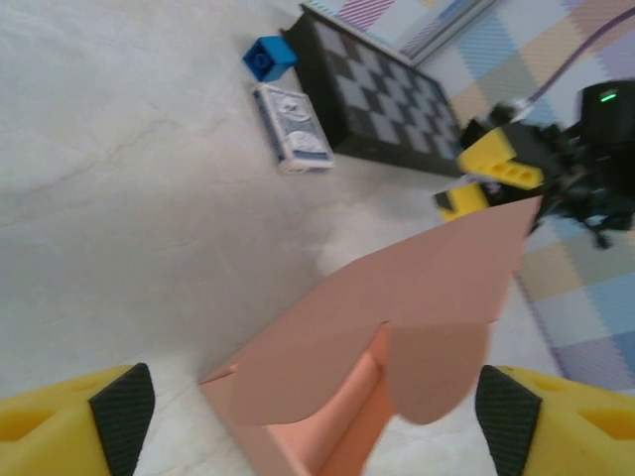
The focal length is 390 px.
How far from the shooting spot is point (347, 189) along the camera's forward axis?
0.432m

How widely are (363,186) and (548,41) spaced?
51.3 cm

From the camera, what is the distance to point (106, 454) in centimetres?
7.3

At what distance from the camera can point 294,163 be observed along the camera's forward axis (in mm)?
357

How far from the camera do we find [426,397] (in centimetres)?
12.5

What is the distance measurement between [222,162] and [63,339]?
17.9 cm

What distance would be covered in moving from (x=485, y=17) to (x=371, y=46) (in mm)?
355

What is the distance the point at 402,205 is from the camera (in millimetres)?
504

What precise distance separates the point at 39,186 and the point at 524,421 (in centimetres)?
25.2

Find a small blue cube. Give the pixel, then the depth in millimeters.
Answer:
(268, 57), 392 millimeters

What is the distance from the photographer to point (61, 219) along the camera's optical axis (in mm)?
220

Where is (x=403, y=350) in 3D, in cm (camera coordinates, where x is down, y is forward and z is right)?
(3.9, 13.7, 3.2)

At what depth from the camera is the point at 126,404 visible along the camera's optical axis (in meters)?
0.080

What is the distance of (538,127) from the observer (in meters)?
0.341

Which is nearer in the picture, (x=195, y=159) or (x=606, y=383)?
(x=195, y=159)

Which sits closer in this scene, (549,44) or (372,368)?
(372,368)

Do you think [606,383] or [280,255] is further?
[606,383]

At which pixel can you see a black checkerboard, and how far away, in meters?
(387,98), 0.512 meters

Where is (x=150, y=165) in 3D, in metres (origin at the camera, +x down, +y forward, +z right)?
(-0.052, 0.274, -0.114)
